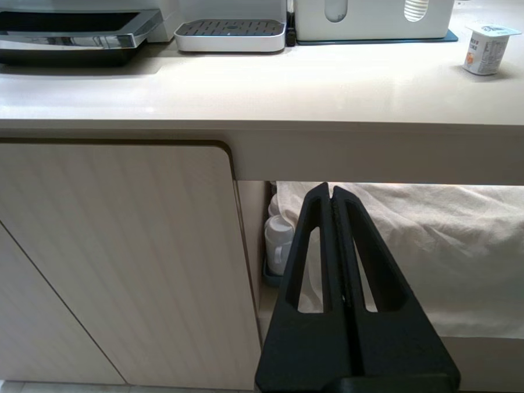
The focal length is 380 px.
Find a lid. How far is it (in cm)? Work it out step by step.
Pixel: (487, 29)
Opposite edges: (472, 30), (518, 30)
Apparent span = 518 - 472 = 46 px
True span ≈ 6.8 cm
Distance = focal length · true span / apparent span = 380 · 6.8 / 46 = 56.2 cm
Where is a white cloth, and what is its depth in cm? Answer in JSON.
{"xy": [498, 248], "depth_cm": 78.7}
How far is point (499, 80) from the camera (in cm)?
57.3
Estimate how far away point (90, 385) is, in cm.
113.9
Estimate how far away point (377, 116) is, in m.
0.49
